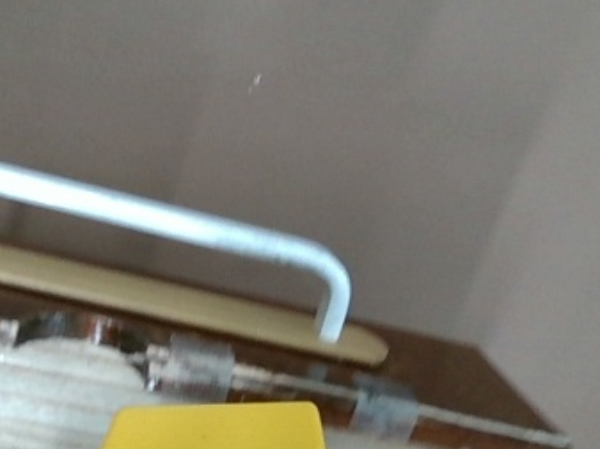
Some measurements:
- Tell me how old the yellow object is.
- I can't tell its age from the photo.
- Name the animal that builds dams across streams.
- The beaver.
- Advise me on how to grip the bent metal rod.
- Grip it across its long straight section, away from the bend, and keep clear of the tan strip beside it.
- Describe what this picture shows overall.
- A slightly blurry, tilted view shows a pale metal rod with a bent end next to a long tan strip on a dark brown surface. Pieces of clear tape and a yellow object are visible near the bottom. A plain greyish surface fills the background.
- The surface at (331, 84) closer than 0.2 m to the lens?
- no
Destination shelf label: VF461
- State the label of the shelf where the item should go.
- The item should go to the shelf labelled VF461.
